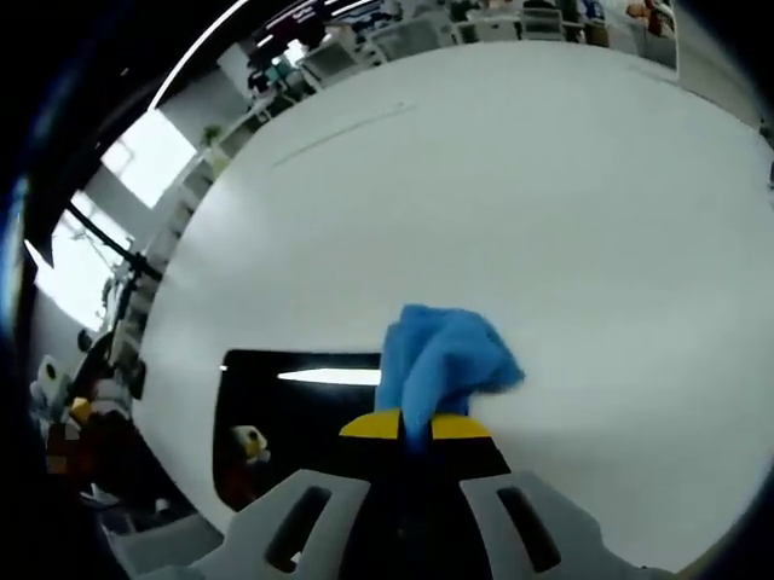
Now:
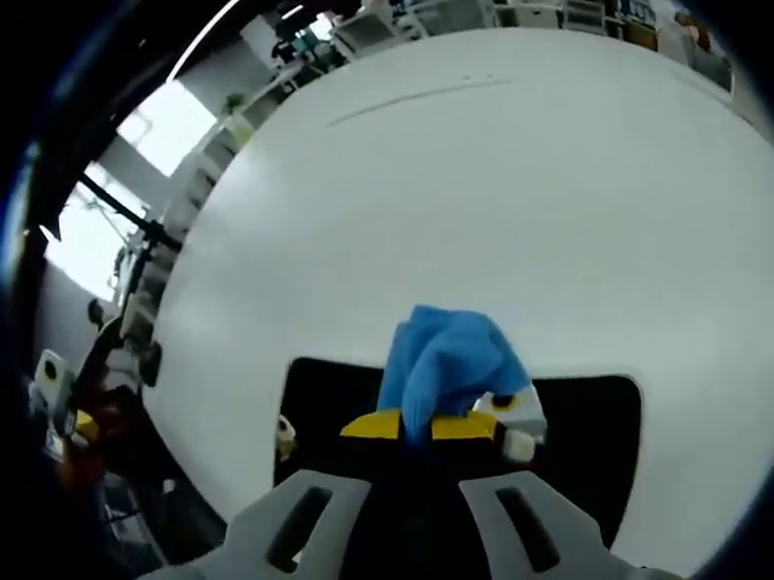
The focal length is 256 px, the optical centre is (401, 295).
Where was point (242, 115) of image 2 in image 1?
[219, 146]
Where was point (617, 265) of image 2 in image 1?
[460, 251]
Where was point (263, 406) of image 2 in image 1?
[213, 391]
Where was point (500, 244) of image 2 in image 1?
[360, 252]
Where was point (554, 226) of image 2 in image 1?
[406, 230]
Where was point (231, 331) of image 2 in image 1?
[197, 340]
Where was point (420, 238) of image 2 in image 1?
[310, 256]
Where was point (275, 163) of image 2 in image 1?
[234, 201]
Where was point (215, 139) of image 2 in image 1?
[195, 171]
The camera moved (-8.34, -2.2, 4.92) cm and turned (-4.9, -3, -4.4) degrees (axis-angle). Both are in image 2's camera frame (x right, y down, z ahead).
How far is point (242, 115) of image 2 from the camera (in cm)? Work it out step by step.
Match in image 1: (219, 146)
Lens distortion: too large to triangulate
Depth ~ 249.7 cm
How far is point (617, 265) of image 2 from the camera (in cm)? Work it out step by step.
Match in image 1: (460, 251)
Lens distortion: too large to triangulate
Depth ~ 11.7 cm
